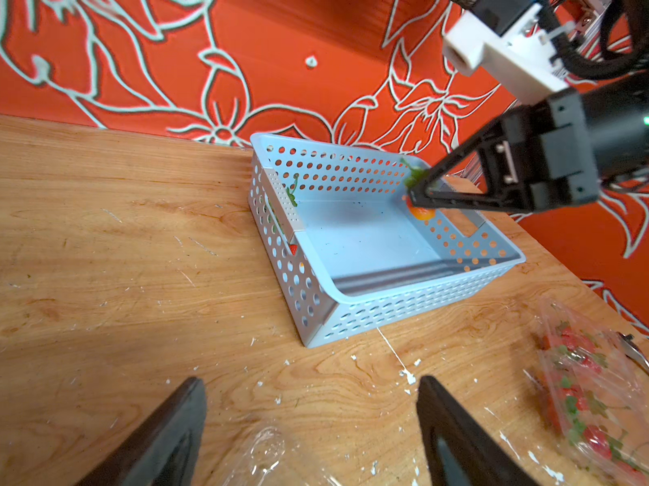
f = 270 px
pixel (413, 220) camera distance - 449mm
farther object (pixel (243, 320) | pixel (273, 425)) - pixel (243, 320)
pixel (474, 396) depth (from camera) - 276mm
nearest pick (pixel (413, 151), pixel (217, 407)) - pixel (217, 407)
